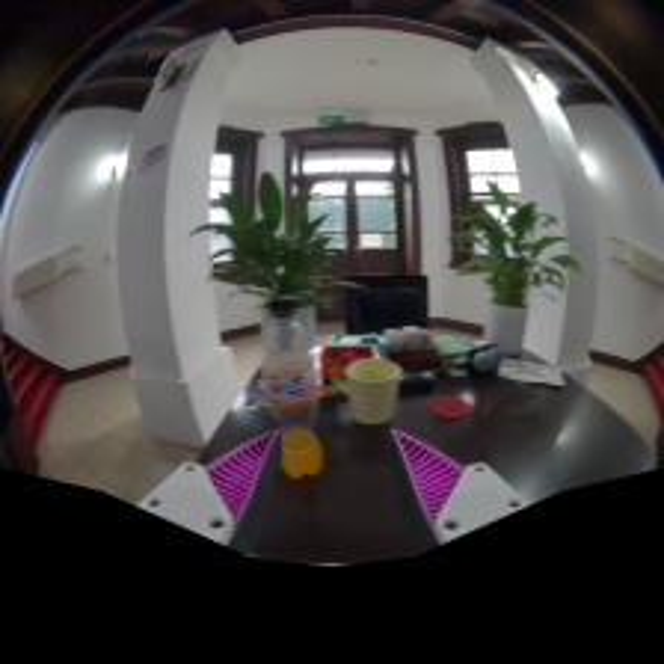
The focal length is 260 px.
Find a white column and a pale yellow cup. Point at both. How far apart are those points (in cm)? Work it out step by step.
White column: pixel (179, 238), depth: about 104.5 cm
Pale yellow cup: pixel (372, 389), depth: about 41.4 cm
Gap in the image plane: about 98.4 cm
Depth gap = 104.5 - 41.4 = 63.1 cm
Total distance = sqrt(gap in the image plane^2 + depth gap^2) = sqrt(98.4^2 + 63.1^2) = 116.9 cm
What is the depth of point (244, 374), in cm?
227.0
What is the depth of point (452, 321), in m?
3.195
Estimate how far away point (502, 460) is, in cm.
32.0
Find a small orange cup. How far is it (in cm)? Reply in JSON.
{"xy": [300, 455], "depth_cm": 32.6}
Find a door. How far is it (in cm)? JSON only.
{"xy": [363, 208], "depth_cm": 330.4}
